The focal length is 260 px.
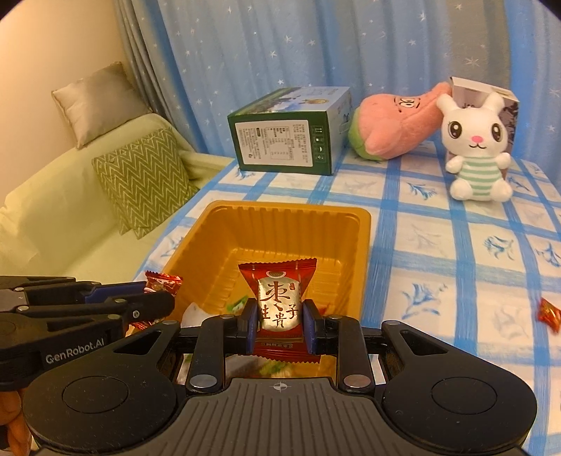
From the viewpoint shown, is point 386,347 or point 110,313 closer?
point 386,347

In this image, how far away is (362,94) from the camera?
66.3cm

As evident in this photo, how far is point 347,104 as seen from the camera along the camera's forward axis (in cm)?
53.5

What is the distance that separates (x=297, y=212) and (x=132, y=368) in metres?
0.28

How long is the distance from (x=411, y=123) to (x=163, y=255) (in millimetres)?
501

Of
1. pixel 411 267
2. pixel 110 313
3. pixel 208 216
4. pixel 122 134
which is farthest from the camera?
pixel 122 134

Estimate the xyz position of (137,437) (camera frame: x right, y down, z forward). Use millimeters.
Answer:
(-28, 38, 35)

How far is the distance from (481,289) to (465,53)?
533mm

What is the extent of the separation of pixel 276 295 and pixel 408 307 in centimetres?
19.7

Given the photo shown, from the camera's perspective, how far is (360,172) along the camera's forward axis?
1.552 feet

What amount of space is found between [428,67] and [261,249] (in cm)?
66.4

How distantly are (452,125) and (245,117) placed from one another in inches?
14.77

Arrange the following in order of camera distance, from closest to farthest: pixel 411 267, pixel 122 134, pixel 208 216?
pixel 411 267 < pixel 208 216 < pixel 122 134

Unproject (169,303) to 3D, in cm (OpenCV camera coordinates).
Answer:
(-8.0, 4.4, 17.5)

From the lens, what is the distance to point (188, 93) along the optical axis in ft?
3.53

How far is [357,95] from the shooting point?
2.218ft

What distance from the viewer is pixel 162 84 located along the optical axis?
1.07 meters

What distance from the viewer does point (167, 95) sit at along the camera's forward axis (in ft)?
3.65

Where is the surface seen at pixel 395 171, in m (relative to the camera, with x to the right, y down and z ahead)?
(0.226, -0.140, 0.461)

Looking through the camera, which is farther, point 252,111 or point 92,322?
point 252,111

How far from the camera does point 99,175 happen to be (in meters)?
0.93

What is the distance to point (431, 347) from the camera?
6.9cm

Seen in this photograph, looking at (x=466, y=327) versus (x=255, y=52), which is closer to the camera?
(x=466, y=327)
